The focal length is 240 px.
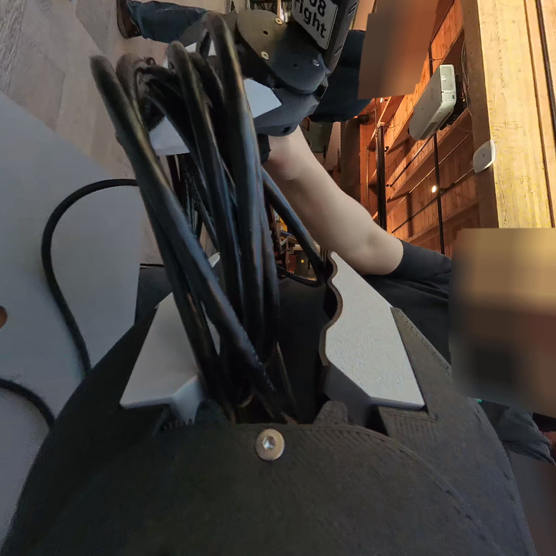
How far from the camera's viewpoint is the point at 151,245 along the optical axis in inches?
64.29

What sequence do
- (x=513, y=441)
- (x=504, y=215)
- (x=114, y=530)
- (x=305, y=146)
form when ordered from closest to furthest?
(x=114, y=530)
(x=305, y=146)
(x=513, y=441)
(x=504, y=215)

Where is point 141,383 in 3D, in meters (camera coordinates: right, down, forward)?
(-0.037, 0.029, 0.066)

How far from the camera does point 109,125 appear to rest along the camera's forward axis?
124.0cm

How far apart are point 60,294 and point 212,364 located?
241 mm

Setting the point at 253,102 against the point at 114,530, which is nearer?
the point at 114,530

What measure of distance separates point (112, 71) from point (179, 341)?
8.4 cm

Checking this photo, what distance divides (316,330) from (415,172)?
5293 millimetres

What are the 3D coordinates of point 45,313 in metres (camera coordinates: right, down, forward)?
(-0.208, 0.032, 0.216)

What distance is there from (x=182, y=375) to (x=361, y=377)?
0.050 meters

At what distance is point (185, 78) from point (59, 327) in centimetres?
25.9

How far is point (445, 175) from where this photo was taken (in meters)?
4.047

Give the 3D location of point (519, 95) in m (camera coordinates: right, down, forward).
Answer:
(2.474, -1.861, 2.466)

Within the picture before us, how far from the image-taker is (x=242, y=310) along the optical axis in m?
0.084

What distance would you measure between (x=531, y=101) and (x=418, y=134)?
107.7cm

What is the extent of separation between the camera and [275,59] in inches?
6.66

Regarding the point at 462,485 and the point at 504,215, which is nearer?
the point at 462,485

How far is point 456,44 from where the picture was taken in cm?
343.4

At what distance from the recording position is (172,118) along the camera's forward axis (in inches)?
3.28

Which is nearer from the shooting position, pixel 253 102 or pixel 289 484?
pixel 289 484

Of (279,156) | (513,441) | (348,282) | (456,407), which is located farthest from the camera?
(513,441)

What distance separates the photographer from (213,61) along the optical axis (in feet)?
0.474

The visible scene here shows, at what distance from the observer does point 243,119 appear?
0.230ft
